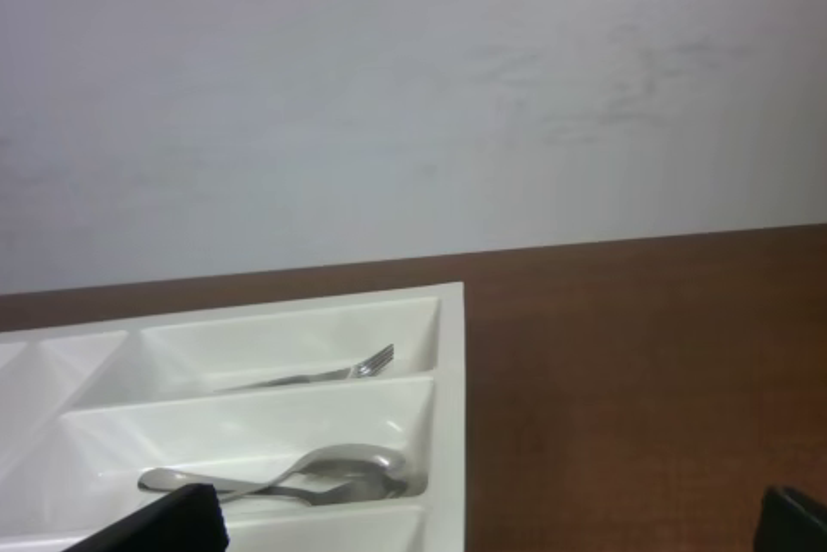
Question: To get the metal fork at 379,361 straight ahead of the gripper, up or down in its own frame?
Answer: Down

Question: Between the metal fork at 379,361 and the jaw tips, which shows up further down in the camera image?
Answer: The jaw tips

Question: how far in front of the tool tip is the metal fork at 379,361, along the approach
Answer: Roughly 306 mm

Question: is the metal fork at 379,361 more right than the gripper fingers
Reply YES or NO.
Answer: NO

